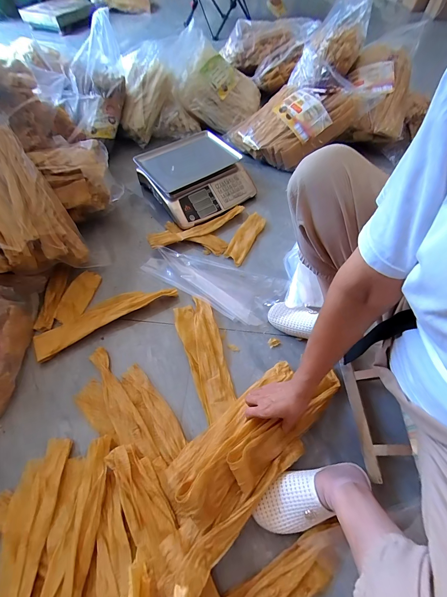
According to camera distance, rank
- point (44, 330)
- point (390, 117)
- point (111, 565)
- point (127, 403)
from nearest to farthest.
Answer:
point (111, 565), point (127, 403), point (44, 330), point (390, 117)

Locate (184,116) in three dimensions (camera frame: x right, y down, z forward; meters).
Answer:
(-0.168, -0.791, 1.153)

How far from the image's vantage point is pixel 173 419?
23.10 inches

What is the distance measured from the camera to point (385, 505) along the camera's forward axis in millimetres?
521

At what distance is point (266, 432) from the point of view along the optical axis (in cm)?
53.2

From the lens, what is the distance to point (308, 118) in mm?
984

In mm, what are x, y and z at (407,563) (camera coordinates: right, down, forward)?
(180, 260, 259)

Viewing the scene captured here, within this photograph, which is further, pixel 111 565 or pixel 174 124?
pixel 174 124

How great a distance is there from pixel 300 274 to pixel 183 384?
43.0 centimetres

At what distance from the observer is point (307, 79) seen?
42.03 inches

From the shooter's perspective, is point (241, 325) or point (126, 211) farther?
point (126, 211)

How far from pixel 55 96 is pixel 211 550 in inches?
52.18

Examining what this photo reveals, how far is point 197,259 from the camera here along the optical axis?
81.3cm

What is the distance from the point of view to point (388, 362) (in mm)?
399

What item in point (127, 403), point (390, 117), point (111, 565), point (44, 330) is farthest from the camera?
point (390, 117)

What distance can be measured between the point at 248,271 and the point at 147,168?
51.1 cm

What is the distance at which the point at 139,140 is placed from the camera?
1112mm

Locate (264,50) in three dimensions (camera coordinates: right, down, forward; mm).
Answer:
(191, -1141, 1217)

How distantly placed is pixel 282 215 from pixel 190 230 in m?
0.330

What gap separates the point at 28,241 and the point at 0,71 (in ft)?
1.906

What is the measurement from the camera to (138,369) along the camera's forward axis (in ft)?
2.130

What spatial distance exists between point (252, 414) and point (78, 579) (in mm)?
392

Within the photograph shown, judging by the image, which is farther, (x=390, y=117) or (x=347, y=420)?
(x=390, y=117)
